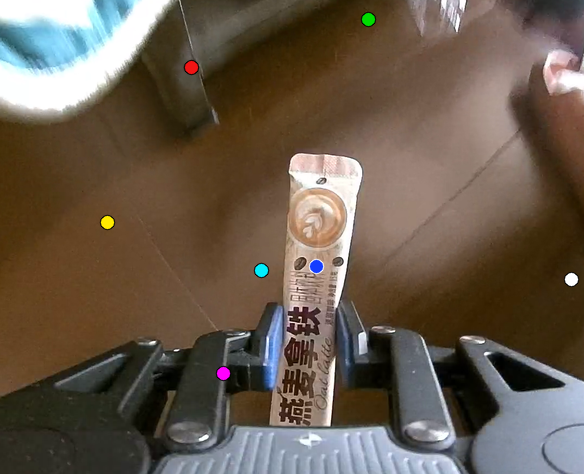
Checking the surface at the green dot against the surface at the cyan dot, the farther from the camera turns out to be the surface at the green dot.
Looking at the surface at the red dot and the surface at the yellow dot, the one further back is the surface at the yellow dot.
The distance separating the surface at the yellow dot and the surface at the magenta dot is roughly 30.5 cm.
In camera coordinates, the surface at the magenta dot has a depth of 8.3 cm.
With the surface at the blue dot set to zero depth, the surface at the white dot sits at 21.2 cm.
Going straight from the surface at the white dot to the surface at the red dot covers 41.3 cm.
